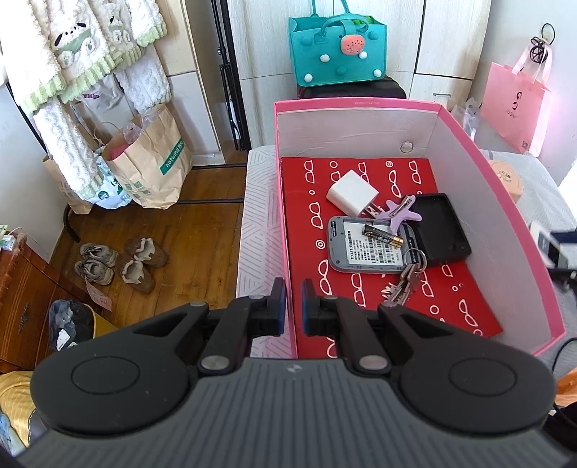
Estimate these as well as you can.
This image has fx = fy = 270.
distance camera to the surface at (x=475, y=63): 861 millimetres
distance camera to the surface at (x=74, y=201): 983 millimetres
distance camera to the surface at (x=239, y=116): 1062 millimetres
distance camera to the surface at (x=146, y=262): 1019 millimetres
distance camera to the surface at (x=171, y=255): 1079 millimetres
distance camera to the surface at (x=497, y=70): 678 millimetres
the surface at (x=95, y=279) distance to camera: 951 millimetres
distance the surface at (x=239, y=116) to the surface at (x=475, y=63): 1136 millimetres
